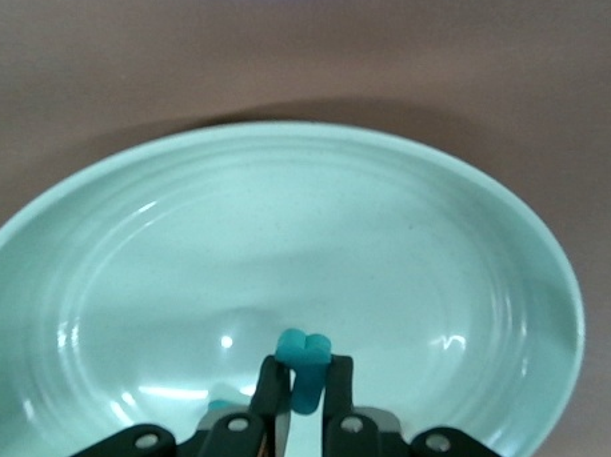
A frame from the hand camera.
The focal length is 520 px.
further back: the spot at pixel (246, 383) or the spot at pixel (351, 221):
the spot at pixel (246, 383)
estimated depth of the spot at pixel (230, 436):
11.8 centimetres
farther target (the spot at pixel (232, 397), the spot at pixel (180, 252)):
the spot at pixel (232, 397)
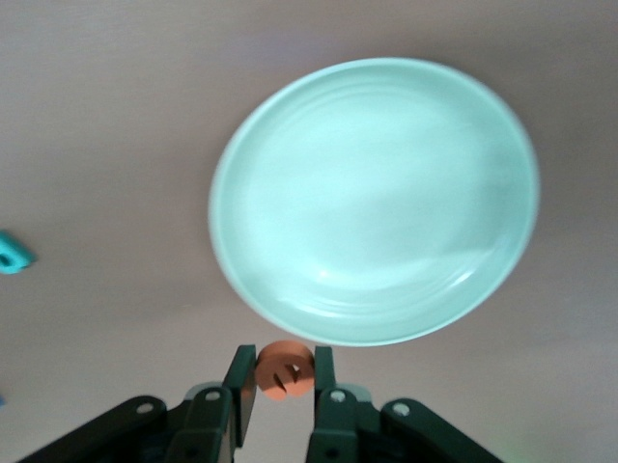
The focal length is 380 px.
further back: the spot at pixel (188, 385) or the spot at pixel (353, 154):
the spot at pixel (188, 385)
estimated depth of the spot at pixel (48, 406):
36.8 centimetres
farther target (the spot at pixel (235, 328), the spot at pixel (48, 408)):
the spot at pixel (48, 408)
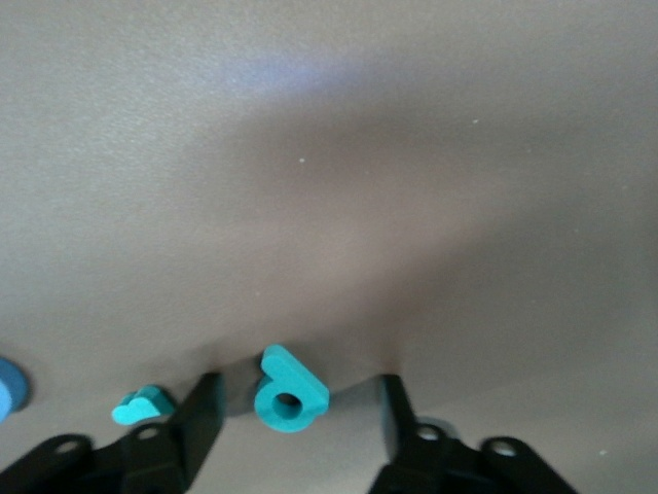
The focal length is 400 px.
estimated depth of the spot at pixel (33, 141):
12.4 centimetres
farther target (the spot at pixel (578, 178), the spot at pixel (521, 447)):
the spot at pixel (578, 178)
